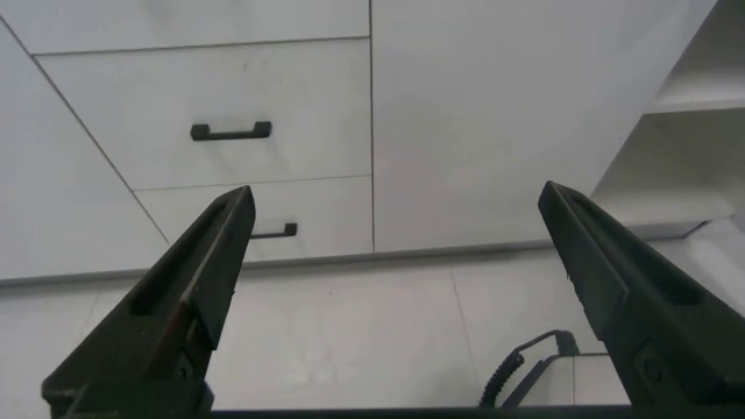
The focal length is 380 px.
Q1. Length of the drawer @ (141, 93)? Roughly is fine.
A1. 373 mm

Q2. What's the depth of the drawer @ (141, 93) in this frame? Roughly is fine.
A2. 462 mm

Q3. I want to know how far the black handle @ (262, 127) is from the camera. Roughly is fine.
A3. 500 mm

